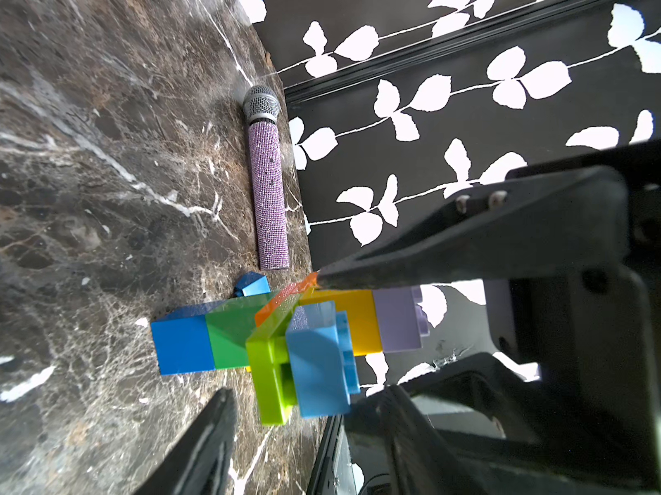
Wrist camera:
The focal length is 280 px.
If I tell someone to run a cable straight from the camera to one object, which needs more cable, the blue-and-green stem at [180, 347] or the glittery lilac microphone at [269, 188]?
the glittery lilac microphone
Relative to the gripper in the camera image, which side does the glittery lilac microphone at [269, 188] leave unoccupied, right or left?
right
